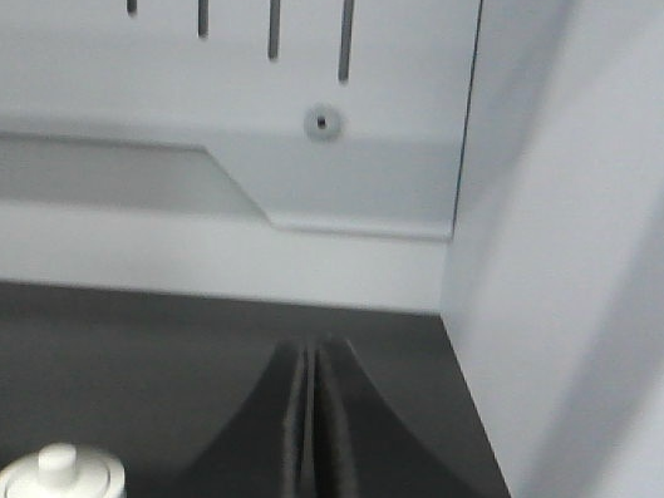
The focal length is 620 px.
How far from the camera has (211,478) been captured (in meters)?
0.073

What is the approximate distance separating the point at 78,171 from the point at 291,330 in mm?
398

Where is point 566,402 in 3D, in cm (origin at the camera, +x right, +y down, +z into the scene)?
(17.0, 11.1, 46.3)

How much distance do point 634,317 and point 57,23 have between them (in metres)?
0.795

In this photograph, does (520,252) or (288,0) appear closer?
(520,252)

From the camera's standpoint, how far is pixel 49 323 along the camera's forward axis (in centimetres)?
84.1

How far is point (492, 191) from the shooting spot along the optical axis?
705mm

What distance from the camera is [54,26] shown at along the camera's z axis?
83.3 centimetres

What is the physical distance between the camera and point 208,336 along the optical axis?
82.5 centimetres

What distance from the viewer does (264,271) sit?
95.2cm

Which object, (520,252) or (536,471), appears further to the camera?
(520,252)

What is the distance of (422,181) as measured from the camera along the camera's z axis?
871 mm

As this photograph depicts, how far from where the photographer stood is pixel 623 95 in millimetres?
413

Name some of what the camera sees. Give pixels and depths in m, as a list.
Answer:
- slotted back panel [162, 74]: 0.843 m
- white side wall [588, 264]: 0.445 m
- lid [55, 496]: 0.388 m

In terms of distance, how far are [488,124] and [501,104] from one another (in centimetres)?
5.2

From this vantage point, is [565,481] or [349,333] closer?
[565,481]

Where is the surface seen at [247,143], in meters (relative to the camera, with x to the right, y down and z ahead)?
(-0.118, -0.149, 0.867)

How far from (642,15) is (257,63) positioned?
53.8cm
